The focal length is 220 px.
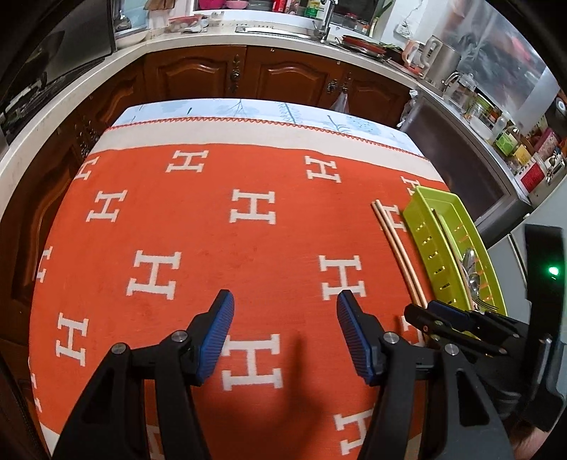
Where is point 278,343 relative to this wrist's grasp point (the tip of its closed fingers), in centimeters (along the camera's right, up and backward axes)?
(-0.3, -4.8, -3.1)

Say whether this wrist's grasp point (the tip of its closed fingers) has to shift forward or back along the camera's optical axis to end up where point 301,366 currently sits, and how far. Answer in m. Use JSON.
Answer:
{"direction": "forward", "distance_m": 0.024}

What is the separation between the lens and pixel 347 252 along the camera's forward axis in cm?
22.0

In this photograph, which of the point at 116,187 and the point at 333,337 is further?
the point at 116,187

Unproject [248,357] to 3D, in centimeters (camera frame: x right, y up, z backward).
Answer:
(-2.6, -9.1, -15.2)

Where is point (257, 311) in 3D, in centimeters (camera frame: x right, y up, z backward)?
(-2.0, -5.9, -17.2)

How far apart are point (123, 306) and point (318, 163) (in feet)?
0.933

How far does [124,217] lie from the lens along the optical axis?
7.40 inches

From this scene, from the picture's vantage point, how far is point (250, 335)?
0.529 ft

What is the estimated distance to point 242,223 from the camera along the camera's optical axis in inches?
8.36

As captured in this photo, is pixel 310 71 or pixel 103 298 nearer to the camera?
pixel 103 298

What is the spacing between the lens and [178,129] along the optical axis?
0.903ft

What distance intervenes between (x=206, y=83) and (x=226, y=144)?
557mm

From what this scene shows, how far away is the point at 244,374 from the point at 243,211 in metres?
0.154

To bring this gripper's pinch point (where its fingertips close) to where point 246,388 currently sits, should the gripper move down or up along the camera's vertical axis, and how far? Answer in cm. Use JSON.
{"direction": "down", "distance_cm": 7.9}

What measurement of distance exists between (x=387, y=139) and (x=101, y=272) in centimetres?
53.8

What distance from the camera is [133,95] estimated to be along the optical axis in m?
0.453

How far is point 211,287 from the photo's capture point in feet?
0.573

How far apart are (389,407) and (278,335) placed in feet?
0.428

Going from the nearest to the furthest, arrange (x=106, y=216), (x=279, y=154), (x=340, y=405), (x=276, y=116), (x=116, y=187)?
(x=340, y=405) < (x=106, y=216) < (x=116, y=187) < (x=279, y=154) < (x=276, y=116)

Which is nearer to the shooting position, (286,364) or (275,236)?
(286,364)

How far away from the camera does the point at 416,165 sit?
363 mm

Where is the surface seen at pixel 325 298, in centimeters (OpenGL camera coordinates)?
(3.9, -5.3, -18.9)

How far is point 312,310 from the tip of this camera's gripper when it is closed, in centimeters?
6.3

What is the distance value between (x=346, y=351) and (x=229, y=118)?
354mm

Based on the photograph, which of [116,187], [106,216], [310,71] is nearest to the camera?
[106,216]

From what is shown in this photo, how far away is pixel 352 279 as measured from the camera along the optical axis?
205mm
